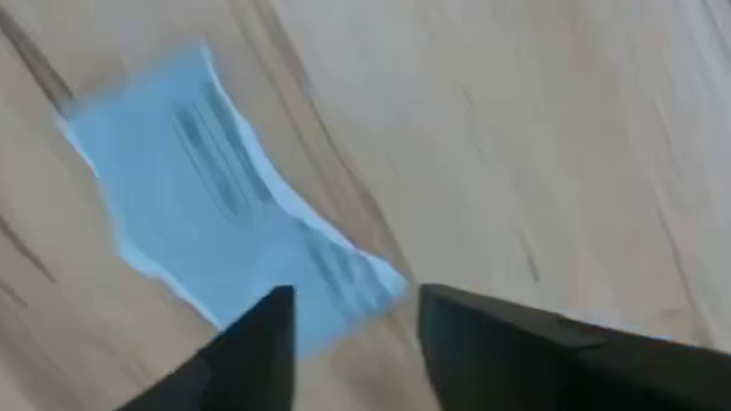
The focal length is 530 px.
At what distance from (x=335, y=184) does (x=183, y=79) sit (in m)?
0.057

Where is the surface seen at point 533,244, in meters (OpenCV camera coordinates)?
(0.058, 0.014, 0.194)

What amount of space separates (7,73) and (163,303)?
0.083 m

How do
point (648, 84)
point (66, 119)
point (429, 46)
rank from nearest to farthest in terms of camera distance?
point (66, 119)
point (429, 46)
point (648, 84)

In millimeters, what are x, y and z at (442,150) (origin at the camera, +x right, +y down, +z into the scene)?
(24, -18, 178)

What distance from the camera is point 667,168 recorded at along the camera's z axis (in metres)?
0.199

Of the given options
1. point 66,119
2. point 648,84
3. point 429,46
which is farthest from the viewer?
point 648,84

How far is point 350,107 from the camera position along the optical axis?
0.551 feet

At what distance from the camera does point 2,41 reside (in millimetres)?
140

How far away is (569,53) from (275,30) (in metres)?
0.095

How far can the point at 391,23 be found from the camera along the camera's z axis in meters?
0.165

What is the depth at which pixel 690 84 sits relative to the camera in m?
0.193

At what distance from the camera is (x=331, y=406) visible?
0.191 m

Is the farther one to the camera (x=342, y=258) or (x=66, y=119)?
(x=342, y=258)

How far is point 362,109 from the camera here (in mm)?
169

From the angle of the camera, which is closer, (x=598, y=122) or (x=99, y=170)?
(x=99, y=170)

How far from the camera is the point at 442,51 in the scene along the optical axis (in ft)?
0.559

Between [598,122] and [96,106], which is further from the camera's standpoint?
[598,122]

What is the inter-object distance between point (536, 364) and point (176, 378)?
0.151 ft

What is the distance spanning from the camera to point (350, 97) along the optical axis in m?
0.167

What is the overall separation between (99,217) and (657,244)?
7.67 inches

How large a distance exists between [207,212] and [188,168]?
15mm

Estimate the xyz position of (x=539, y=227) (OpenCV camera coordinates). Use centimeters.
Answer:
(6.0, 0.8, 19.3)
